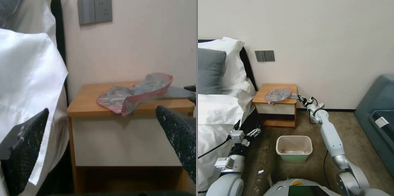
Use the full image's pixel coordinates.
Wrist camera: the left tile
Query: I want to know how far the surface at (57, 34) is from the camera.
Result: 66.5cm.
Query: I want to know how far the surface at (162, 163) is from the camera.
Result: 45.9cm.
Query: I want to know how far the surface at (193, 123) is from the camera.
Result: 8.9cm.
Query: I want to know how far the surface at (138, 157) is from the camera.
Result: 46.0cm.
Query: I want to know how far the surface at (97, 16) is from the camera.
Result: 67.5cm.
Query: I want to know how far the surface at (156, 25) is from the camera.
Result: 67.7cm.
